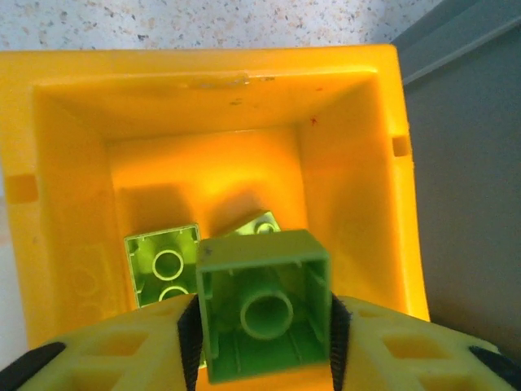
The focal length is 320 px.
Q1. If this image were displayed normally, would the part of the yellow bin at [350, 163] show up on the right or left half?
[A] left [B] right
A1. B

Q2. Would a gripper starting at the right edge of the image have more or less risk of hitting the yellow bin at [350, 163] than one at the left edge?
[A] more [B] less
A2. A

